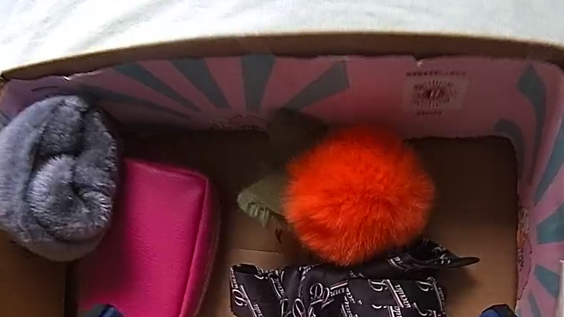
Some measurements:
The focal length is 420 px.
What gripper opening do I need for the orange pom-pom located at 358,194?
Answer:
2.7 inches
